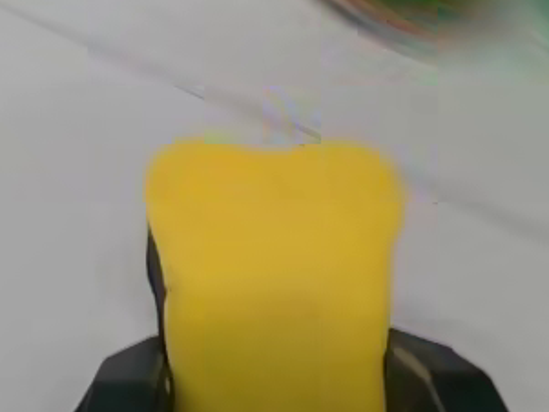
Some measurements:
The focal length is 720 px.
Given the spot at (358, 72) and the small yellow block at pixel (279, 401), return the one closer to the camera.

the small yellow block at pixel (279, 401)

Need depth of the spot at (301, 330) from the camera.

8.8 cm

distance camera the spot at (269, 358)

8.6 cm

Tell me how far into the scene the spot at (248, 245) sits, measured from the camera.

9.5 cm

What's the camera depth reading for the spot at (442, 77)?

22.3 cm

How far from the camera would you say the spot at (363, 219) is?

10.1 cm

